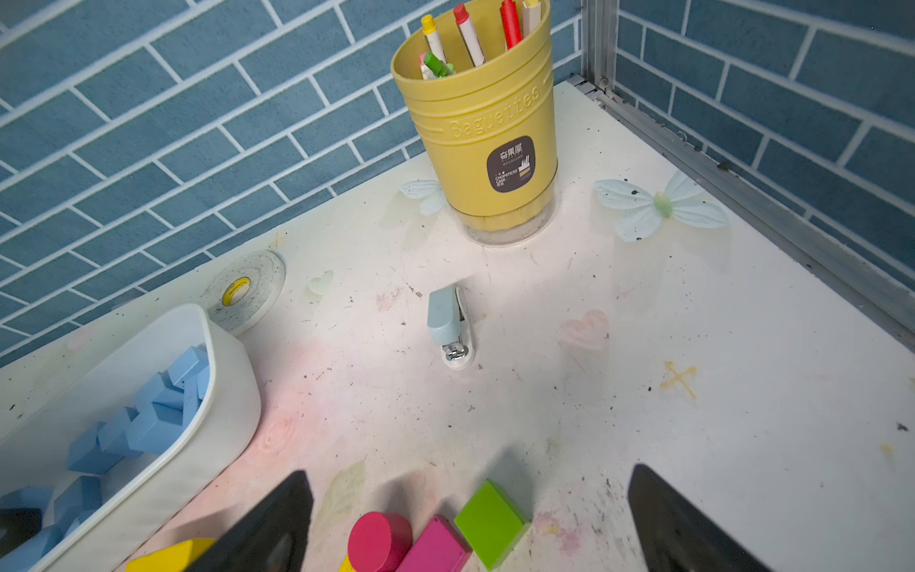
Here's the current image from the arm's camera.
How far is the green cube near (491, 521) laterally from where the fingertips are (mm)? -> right: 15
State the distance between the gripper fingertips and the white plastic tray near (150, 485). (Unit: mm) Leave out the unit. -> 290
Measured only along the gripper's pointing direction, how far away from the fingertips is the pink block near (379, 545) (mm)? Leave out the unit. -> 49
you need to point at the pink block near (379, 545) - up or down in your camera picture? -> down
What is the separation between the fingertips and the blue block near (154, 430) (mm)? Leave out the unit. -> 366
how much do we shift the wrist sideways to center the fingers on the pink block near (379, 545)
(Unit: mm) -> left: 51
